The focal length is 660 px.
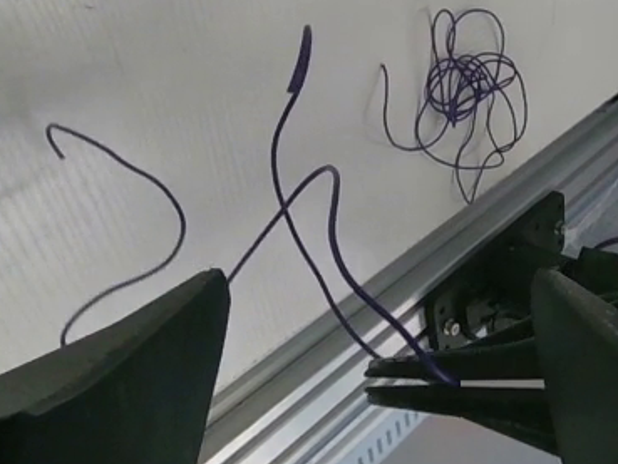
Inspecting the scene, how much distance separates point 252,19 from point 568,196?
416 millimetres

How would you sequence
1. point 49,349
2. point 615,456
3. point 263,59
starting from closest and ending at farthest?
point 615,456 → point 49,349 → point 263,59

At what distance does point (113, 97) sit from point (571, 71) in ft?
1.417

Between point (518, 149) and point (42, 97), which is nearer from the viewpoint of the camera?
point (42, 97)

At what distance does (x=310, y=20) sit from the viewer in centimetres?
36.6

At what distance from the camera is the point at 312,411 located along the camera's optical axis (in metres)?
0.464

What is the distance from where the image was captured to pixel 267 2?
34.4cm

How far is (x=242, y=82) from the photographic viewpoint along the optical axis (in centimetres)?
34.9

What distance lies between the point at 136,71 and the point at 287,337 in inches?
7.71

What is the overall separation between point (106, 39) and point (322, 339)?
242mm

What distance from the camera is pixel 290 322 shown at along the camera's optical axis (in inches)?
16.76

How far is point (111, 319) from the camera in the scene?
34.2cm

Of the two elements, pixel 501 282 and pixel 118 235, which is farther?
pixel 501 282

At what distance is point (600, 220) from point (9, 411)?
28.28 inches

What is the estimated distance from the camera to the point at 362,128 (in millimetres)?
416

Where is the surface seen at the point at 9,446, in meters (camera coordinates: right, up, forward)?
(-0.028, -0.020, 0.067)

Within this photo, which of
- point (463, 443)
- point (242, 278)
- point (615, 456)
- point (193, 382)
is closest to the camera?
point (615, 456)

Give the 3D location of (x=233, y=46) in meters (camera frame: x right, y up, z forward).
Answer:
(-0.038, 0.095, 0.339)

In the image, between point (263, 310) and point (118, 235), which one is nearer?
point (118, 235)

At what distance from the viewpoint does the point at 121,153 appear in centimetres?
31.8

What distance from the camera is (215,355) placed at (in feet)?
0.451

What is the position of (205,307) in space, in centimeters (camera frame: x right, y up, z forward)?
(-2.0, -1.4, 13.1)

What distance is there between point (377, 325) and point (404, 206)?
91 mm
